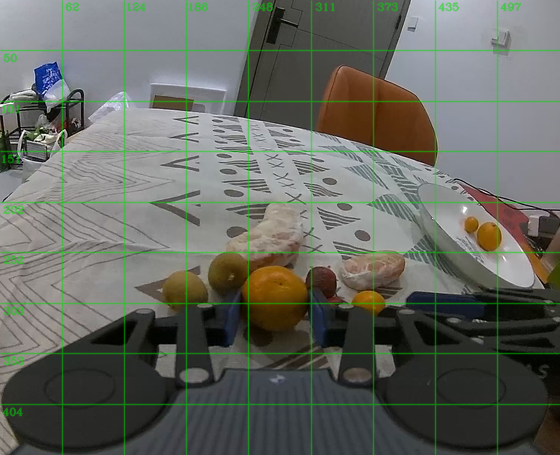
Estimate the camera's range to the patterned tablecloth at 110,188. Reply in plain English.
Its depth is about 21.9 cm.
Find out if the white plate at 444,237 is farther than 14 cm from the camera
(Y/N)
Y.
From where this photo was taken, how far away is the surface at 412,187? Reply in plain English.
41.4 cm or so.
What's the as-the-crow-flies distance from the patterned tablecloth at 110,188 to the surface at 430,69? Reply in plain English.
It comes to 156.0 cm.
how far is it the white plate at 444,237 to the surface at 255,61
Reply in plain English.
Somewhere around 152.9 cm.
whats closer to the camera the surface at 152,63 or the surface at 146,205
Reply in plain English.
The surface at 146,205.
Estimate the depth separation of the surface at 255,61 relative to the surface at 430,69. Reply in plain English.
25.0 cm behind.
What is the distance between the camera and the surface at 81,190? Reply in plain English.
About 20.6 cm.
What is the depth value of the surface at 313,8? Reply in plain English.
The depth is 123.1 cm.
